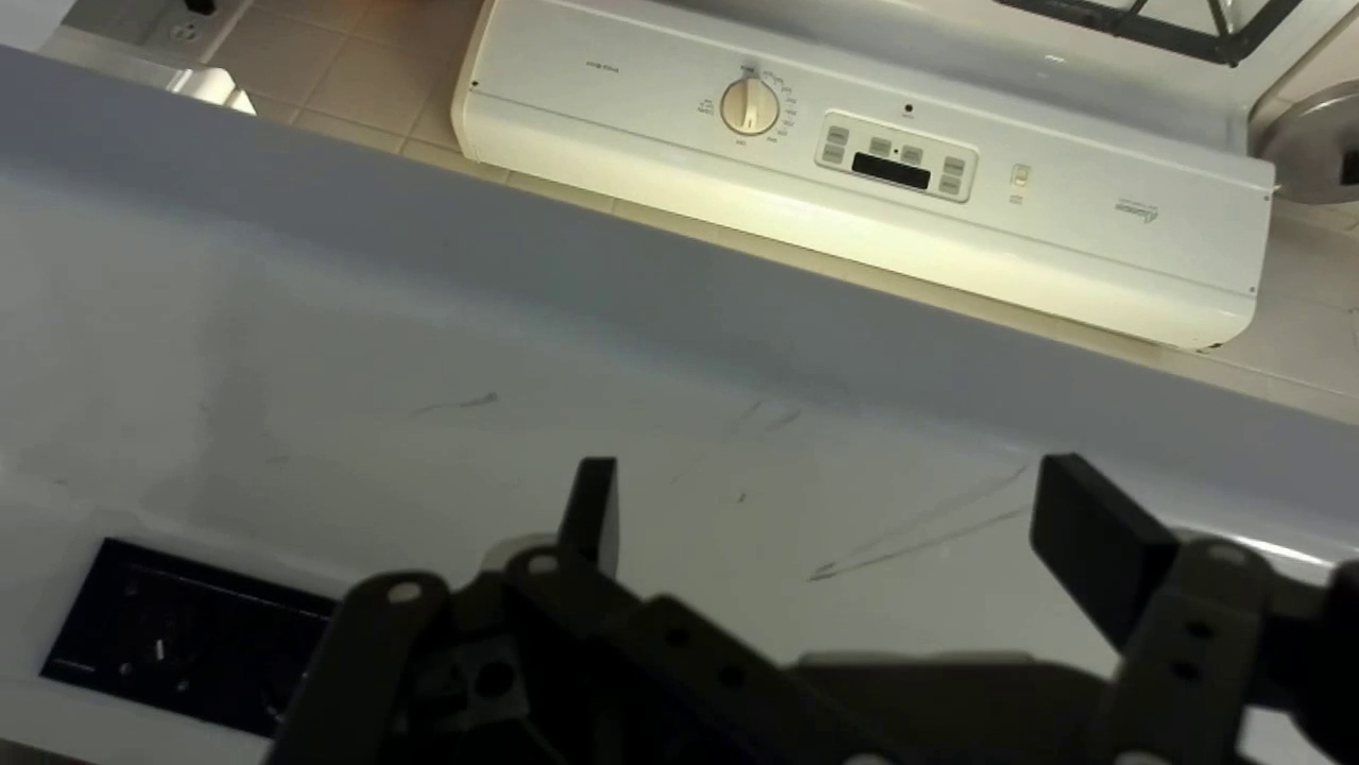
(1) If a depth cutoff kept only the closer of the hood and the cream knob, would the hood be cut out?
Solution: no
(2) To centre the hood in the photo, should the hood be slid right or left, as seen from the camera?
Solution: right
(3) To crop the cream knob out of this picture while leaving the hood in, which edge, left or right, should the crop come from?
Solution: right
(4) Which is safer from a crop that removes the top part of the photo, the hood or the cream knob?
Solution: the hood
